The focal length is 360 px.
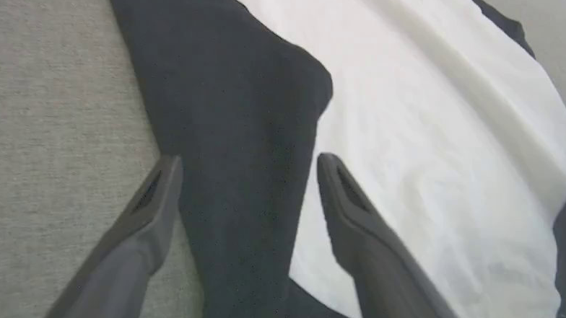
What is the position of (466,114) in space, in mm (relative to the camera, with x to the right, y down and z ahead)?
(135, -34, 281)

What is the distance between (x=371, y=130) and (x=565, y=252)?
0.160 metres

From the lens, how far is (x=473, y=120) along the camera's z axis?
0.922ft

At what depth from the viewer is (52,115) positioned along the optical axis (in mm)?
160

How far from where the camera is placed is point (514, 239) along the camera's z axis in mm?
248

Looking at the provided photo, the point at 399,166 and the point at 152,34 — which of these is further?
the point at 399,166

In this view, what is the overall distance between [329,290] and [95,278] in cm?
13.2

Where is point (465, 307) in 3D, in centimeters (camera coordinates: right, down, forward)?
(9.9, 8.1, 21.0)

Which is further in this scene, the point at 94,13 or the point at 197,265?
the point at 94,13

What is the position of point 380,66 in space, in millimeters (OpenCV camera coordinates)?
(70, -68, 267)

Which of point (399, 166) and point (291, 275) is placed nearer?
point (291, 275)

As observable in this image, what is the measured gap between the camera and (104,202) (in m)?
0.154

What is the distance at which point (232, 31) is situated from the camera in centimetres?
20.9

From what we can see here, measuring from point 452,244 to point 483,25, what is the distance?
229 millimetres

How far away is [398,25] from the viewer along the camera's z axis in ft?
0.997

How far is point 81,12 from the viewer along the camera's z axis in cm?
19.3

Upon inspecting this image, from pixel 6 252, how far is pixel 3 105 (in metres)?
0.071

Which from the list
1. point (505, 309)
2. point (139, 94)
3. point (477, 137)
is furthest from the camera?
point (477, 137)

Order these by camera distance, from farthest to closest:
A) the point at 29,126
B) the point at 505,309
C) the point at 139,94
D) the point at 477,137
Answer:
1. the point at 477,137
2. the point at 505,309
3. the point at 139,94
4. the point at 29,126

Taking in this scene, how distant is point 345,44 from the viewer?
0.865 feet

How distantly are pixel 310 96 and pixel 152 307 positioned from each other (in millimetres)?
126

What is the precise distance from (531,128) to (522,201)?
58 millimetres

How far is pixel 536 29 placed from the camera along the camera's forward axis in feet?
1.362
